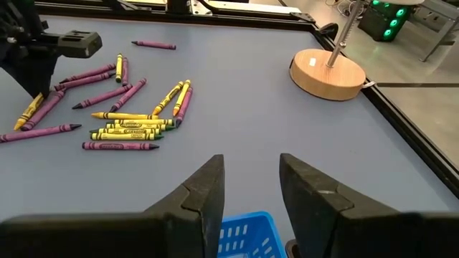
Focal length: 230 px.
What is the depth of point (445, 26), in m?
2.62
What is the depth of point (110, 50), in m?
0.46
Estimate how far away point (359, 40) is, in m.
2.82
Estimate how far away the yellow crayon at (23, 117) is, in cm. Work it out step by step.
Real span ~ 6.1 cm
Edge pixels: (14, 130), (42, 95)
Span in the image = sqrt((42 - 14)**2 + (130 - 95)**2) = 45 px
Depth = focal length * real span / span in the image = 230 * 6.1 / 45 = 31.2 cm
